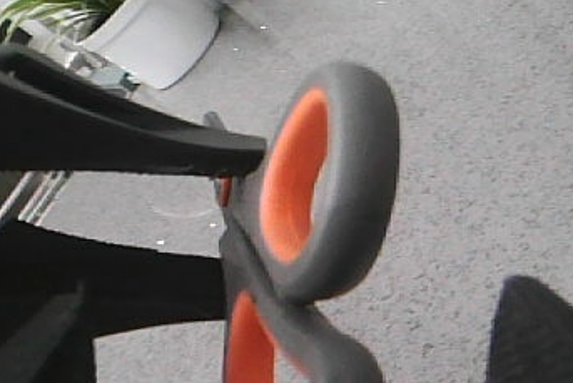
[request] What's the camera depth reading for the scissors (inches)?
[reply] roughly 5 inches
